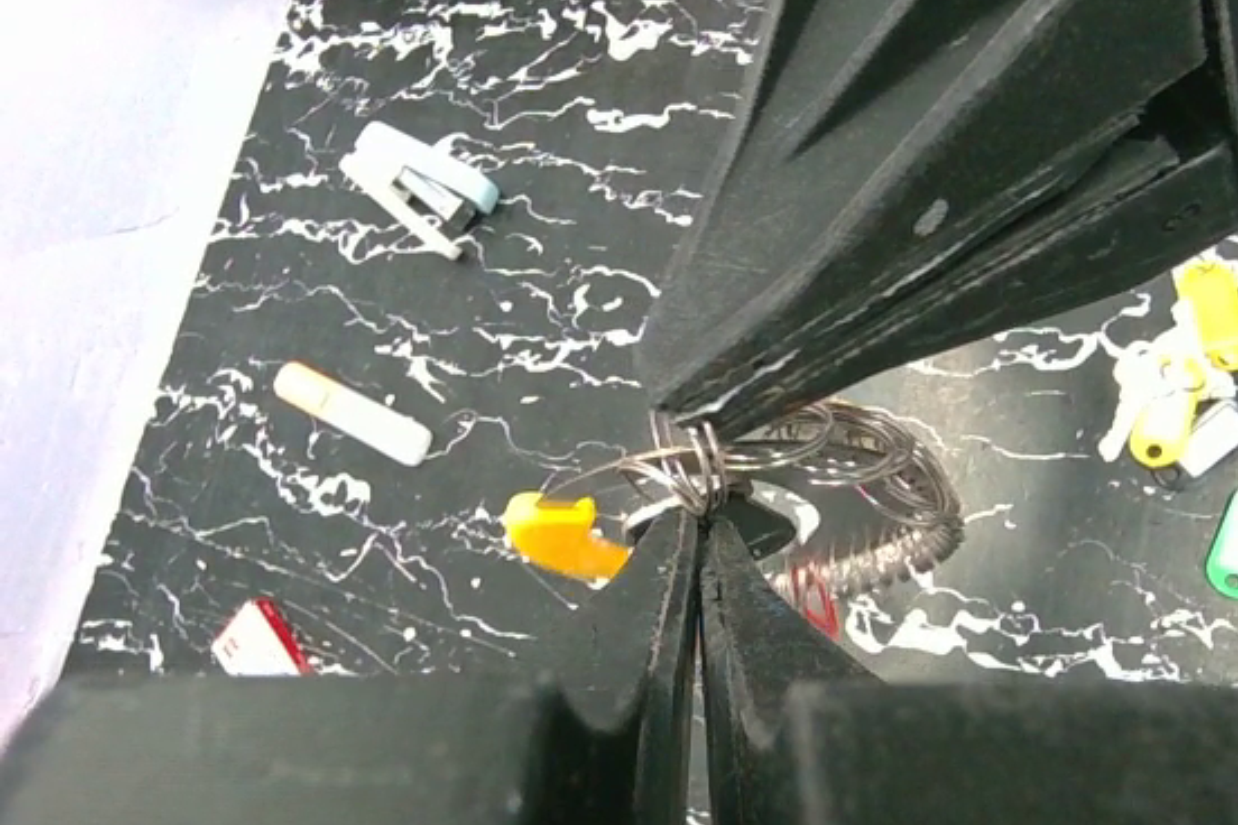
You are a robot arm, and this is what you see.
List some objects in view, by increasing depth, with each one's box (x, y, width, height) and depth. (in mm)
yellow plastic tag: [1130, 356, 79, 113], 364 mm
red and white box: [211, 599, 101, 78], 495 mm

